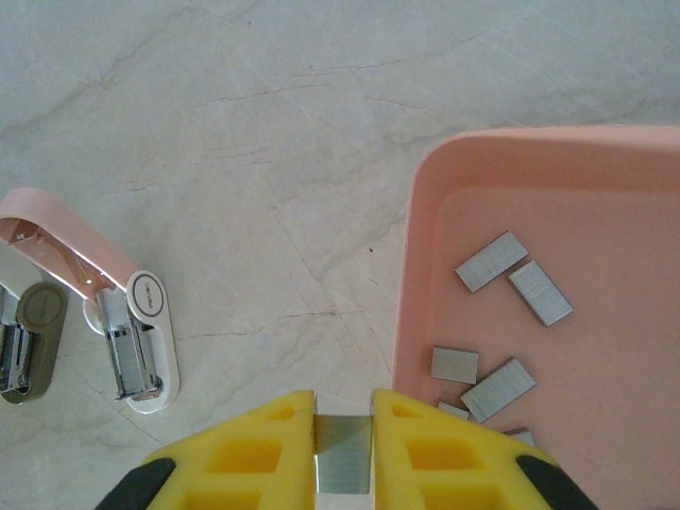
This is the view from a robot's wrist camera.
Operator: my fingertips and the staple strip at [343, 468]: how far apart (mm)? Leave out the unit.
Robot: 13
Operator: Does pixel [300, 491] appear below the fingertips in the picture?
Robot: yes
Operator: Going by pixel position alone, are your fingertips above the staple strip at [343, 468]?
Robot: yes
